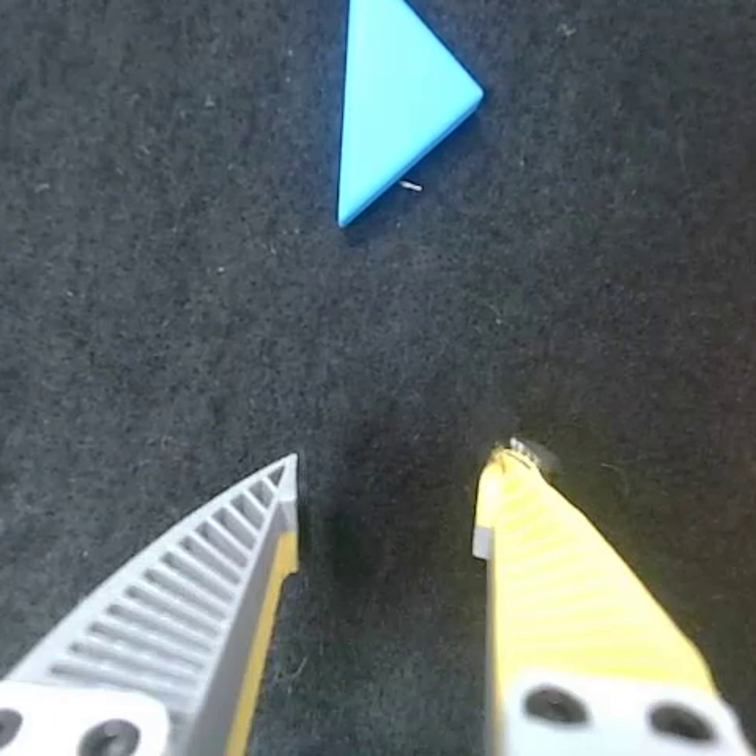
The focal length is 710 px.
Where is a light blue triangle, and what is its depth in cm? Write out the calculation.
Position in the image: (399, 98)
Edge pixels: (343, 111), (467, 118)
Apparent span = sqrt((467 - 343)^2 + (118 - 111)^2) = 124 px
Actual span: about 2.3 cm
Distance = focal length * actual span / apparent span = 710 * 2.3 / 124 = 13.2 cm
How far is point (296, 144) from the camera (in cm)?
13.8
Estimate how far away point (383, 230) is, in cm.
13.8
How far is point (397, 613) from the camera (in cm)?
13.9
